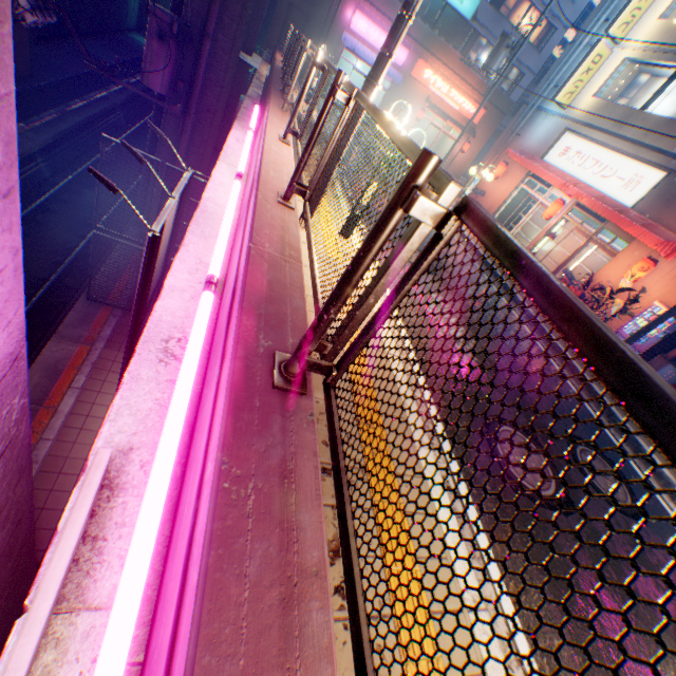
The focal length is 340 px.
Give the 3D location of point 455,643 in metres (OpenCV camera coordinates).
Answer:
(0.29, 0.76, 0.84)

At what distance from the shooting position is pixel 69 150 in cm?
1622

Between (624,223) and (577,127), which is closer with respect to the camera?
(624,223)

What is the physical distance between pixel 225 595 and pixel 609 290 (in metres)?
14.4

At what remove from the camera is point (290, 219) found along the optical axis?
11.5 feet

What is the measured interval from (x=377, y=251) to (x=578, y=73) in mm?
21701

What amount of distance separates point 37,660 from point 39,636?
0.67 feet

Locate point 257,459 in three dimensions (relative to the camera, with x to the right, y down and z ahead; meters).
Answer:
(-0.36, 0.54, 1.50)

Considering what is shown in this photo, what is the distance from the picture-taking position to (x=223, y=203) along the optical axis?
4.71 m

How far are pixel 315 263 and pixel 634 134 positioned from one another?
1778 centimetres

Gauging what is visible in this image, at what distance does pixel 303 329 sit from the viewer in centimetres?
232

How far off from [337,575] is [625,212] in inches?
635

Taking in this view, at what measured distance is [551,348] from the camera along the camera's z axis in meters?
9.24

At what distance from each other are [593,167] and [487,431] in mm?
16159

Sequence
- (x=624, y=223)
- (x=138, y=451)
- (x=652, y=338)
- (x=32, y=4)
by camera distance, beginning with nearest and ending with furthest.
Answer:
(x=138, y=451)
(x=32, y=4)
(x=652, y=338)
(x=624, y=223)

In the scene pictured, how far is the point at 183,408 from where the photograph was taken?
173cm

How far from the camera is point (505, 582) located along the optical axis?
10.6 ft

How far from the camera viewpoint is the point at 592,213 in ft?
46.8

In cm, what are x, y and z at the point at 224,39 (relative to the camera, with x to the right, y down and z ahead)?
(-320, -840, 952)

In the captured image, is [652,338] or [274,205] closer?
[274,205]

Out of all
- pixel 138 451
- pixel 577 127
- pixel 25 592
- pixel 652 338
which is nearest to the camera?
pixel 138 451

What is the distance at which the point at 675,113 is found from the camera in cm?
1335

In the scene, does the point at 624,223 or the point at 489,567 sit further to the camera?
the point at 624,223
